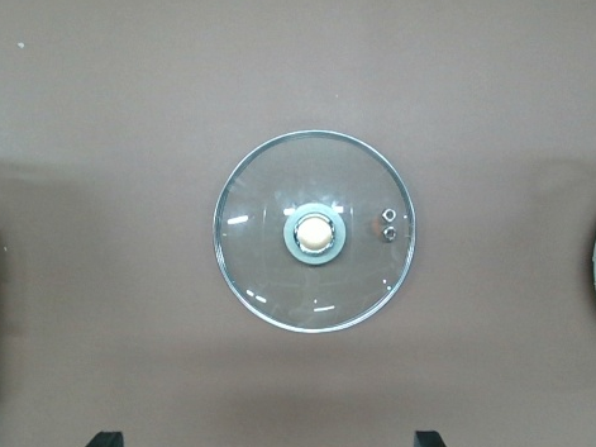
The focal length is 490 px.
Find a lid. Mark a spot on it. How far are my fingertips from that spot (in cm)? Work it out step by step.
Where the fingertips would meet: at (270, 443), depth ≈ 16.4 cm
Lid: at (315, 219), depth ≈ 54.4 cm
Forward = object depth − fingertip depth = 54.4 − 16.4 = 38.0 cm
Right of the fingertips ≈ 2.6 cm
Down from the fingertips ≈ -10.4 cm
Total distance = √(forward² + right² + down²) = √(38.0² + 2.6² + (-10.4)²) = 39.5 cm
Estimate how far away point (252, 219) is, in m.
0.59
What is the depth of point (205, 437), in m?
0.61
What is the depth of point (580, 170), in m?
0.57
